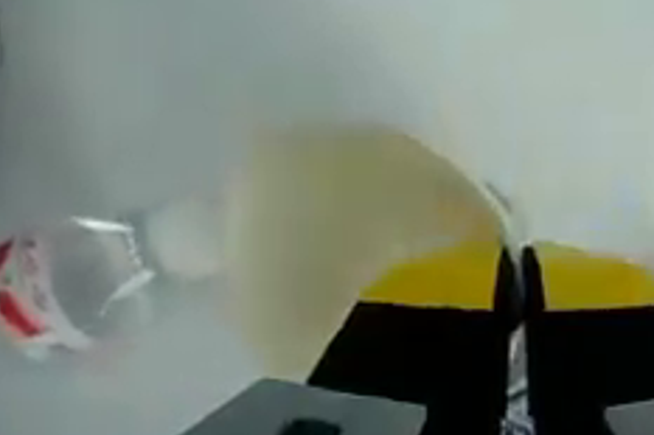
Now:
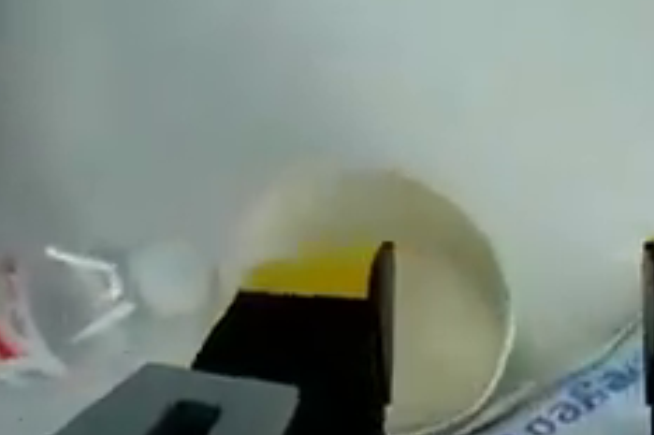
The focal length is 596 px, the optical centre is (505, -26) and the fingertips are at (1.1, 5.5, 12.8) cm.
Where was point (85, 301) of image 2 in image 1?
[108, 270]
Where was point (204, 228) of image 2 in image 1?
[219, 182]
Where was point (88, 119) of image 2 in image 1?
[106, 81]
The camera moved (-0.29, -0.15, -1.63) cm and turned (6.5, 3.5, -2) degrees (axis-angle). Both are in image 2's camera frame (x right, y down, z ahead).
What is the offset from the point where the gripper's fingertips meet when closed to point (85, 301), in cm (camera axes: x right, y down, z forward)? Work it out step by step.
Match in image 1: (108, 270)
Lens distortion: too large to triangulate
Depth ≈ 18.9 cm
Right of the camera ≈ -19.2 cm
Down from the camera ≈ 15.0 cm
Offset = (right, down, depth) − fingertips = (-19.2, 15.0, 18.9) − (1.1, 5.5, 12.8) = (-20.3, 9.5, 6.1) cm
Would closing now pinch that exact spot? no
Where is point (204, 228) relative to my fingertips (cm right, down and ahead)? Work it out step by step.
Match in image 1: (219, 182)
Lens distortion: too large to triangulate
Depth ≈ 20.9 cm
Right of the camera ≈ -12.6 cm
Down from the camera ≈ 10.6 cm
Offset = (right, down, depth) − fingertips = (-12.6, 10.6, 20.9) − (1.1, 5.5, 12.8) = (-13.7, 5.1, 8.1) cm
Would closing now pinch that exact spot? no
